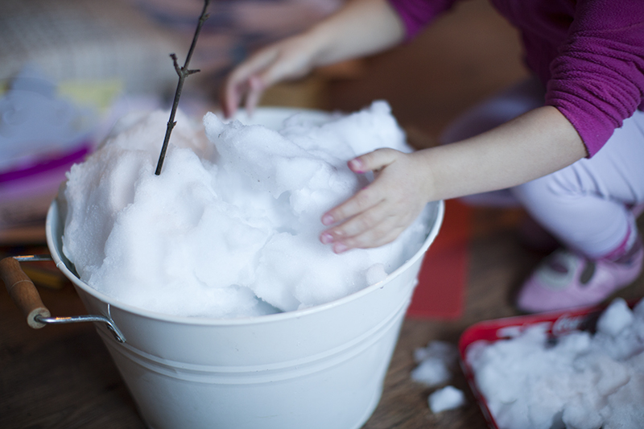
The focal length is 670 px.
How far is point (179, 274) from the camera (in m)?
0.600
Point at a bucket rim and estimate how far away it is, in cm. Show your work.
Location: (225, 322)
Edge pixels: (74, 283), (425, 251)
Apparent size = √((425 - 74)² + (283 - 251)²) = 352 px
Actual size ≈ 31.0 cm
Distance from the camera = focal length · actual size / apparent size = 670 · 31.0 / 352 = 59.0 cm
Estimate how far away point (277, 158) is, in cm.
60.8
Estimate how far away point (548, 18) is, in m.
0.771
